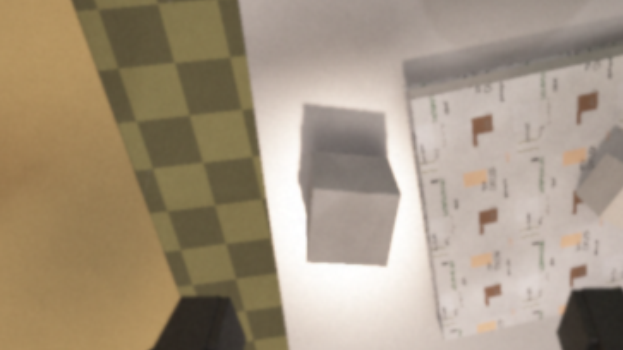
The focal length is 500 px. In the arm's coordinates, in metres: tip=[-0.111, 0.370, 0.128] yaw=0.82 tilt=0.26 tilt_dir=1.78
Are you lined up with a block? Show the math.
Block: pixel (350, 210)
Going straight down, the gripper lands at: (350, 118)
Gap right in the image: about -0.004 m
Gap up in the image: about -0.027 m
Image right, in the arm's axes = (cos(yaw), sin(yaw)) = (cos(0.82), sin(0.82)) = (0.682, 0.731)
Image up, in the arm's axes = (-sin(yaw), cos(yaw)) = (-0.731, 0.682)
Move = gap right * image right + gap up * image up = -0.004 * (0.682, 0.731) + (-0.027) * (-0.731, 0.682) = (0.017, -0.021) m
New position = tip + move = (-0.111, 0.370) + (0.017, -0.021) = (-0.094, 0.349) m
Length of the move = sqrt(0.017^2 + (-0.021)^2) = 0.027 m
Lined up (within 0.02 m)? 0.027 >= 0.02, so no
